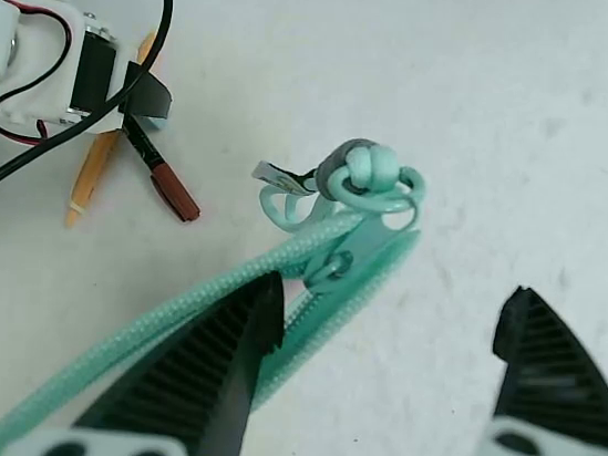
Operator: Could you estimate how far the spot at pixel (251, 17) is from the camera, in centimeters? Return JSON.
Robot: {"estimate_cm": 33.6}
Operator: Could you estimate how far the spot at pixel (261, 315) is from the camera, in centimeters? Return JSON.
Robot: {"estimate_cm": 11.6}
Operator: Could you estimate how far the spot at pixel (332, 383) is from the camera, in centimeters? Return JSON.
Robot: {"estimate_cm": 30.5}
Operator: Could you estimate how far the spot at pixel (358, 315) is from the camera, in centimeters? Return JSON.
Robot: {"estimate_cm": 30.8}
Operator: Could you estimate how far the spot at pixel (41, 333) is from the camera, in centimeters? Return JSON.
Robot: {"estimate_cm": 31.9}
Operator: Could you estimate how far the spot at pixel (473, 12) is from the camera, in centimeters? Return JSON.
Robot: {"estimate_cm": 32.7}
